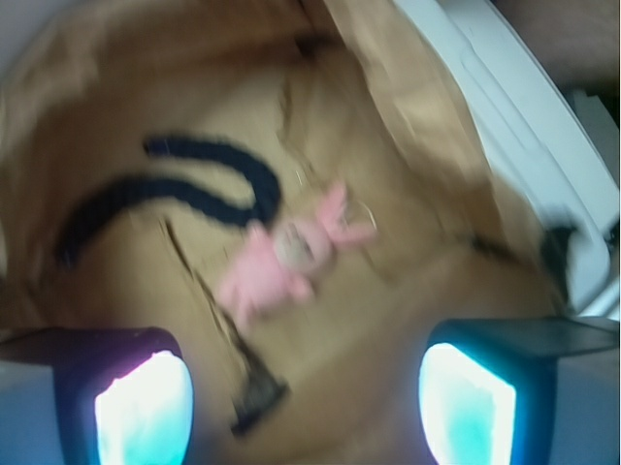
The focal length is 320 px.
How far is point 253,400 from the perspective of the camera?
0.690 ft

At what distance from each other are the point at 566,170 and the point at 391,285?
0.15 m

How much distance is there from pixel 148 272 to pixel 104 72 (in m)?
0.12

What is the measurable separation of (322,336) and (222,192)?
11.9 cm

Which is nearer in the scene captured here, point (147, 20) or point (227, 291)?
point (147, 20)

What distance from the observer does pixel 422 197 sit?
8.35 inches

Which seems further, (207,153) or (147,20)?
(207,153)

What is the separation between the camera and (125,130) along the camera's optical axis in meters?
0.19

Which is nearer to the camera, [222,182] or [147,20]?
[147,20]

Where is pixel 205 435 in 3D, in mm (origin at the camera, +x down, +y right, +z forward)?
(140, -63, 218)

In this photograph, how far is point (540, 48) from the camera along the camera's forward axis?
0.29 m

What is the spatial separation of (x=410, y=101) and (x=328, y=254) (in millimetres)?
106

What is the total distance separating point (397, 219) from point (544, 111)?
0.453 ft

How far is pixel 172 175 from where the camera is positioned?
0.21 m

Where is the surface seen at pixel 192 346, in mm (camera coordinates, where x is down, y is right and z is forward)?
(75, -70, 216)

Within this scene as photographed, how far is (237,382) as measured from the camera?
8.38 inches

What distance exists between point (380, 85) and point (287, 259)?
10.4 centimetres

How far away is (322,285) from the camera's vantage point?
0.22 metres

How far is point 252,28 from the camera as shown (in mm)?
152

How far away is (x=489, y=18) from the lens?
21.6 cm

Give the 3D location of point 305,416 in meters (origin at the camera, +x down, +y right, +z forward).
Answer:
(0.111, 0.006, 0.193)
